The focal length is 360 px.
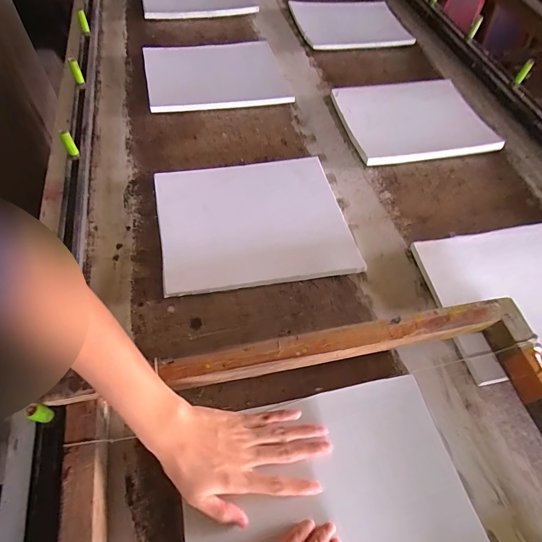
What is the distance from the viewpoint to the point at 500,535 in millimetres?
360

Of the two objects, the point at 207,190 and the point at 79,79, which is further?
the point at 79,79

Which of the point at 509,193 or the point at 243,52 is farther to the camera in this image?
the point at 243,52

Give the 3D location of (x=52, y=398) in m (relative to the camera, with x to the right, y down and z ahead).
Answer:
(-0.202, 0.117, 0.321)

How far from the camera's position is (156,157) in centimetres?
59.0

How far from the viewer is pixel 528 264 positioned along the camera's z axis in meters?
0.525

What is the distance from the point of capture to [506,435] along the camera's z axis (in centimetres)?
41.1

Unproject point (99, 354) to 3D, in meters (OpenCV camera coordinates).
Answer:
(-0.144, 0.070, 0.293)

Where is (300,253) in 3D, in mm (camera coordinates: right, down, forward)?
(40, -25, 495)

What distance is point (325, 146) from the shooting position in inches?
25.45

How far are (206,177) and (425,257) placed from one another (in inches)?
13.80

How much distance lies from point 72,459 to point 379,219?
49.4cm

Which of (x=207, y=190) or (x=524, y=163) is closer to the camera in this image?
(x=207, y=190)

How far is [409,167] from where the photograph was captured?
63.8 centimetres

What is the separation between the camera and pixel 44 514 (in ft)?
1.032

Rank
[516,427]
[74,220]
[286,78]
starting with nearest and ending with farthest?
[516,427] < [74,220] < [286,78]

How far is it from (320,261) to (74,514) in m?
0.370

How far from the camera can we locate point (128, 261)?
1.572 feet

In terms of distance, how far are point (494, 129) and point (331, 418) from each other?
2.244 ft

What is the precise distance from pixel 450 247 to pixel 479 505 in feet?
1.030

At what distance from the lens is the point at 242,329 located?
45.4cm

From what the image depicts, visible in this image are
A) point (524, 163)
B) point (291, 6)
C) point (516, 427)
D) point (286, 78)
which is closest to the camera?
point (516, 427)

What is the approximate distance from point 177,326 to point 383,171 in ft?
1.429
